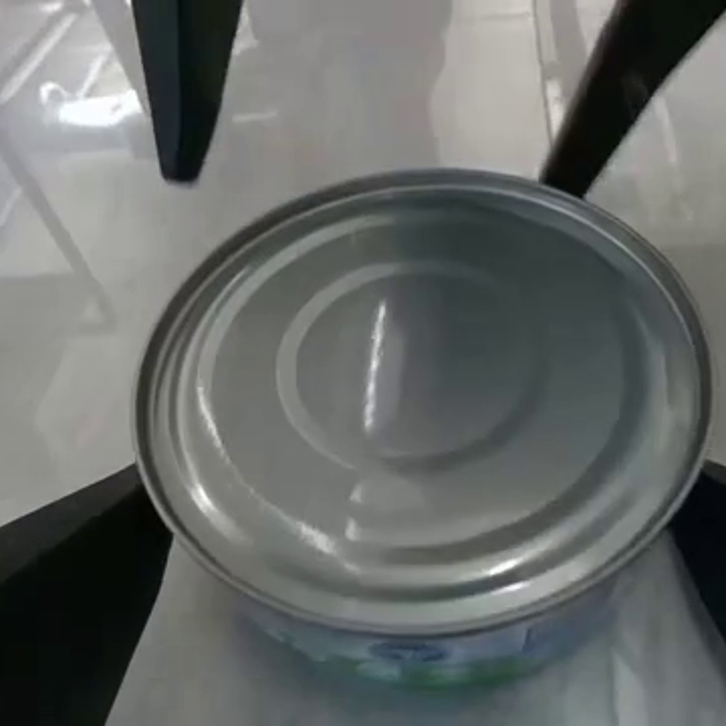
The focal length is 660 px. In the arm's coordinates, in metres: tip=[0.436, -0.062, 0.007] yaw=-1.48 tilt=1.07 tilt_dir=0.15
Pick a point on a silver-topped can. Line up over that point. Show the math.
Silver-topped can: at (420, 394)
Going straight down, the gripper lands at: (427, 483)
Error right in the picture ≈ 0.000 m
Error up in the picture ≈ 0.000 m
Picture right, in the arm's axes = (cos(yaw), sin(yaw)) = (cos(-1.48), sin(-1.48)) = (0.091, -0.996)
Picture up, in the arm's axes = (-sin(yaw), cos(yaw)) = (0.996, 0.091)
Move = error right × picture right + error up × picture up = 0.000 × (0.091, -0.996) + 0.000 × (0.996, 0.091) = (0.000, 0.000) m
Goal = tip + move = (0.436, -0.062) + (0.000, 0.000) = (0.436, -0.062) m
Length of the move = √(0.000² + 0.000²) = 0.000 m
Lined up before moving (within 0.02 m)? 0.000 < 0.02, so yes
